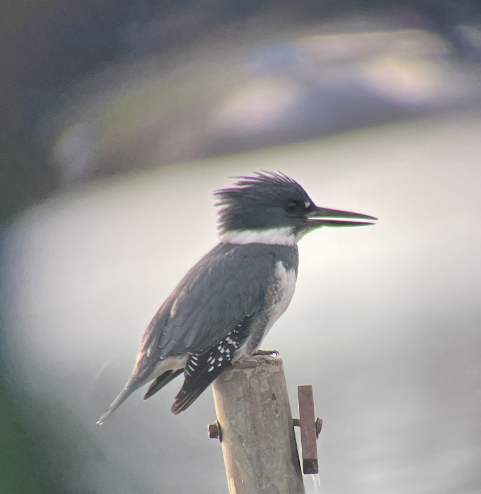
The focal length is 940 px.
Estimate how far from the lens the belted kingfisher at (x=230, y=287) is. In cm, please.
Roughly 71.9 centimetres.
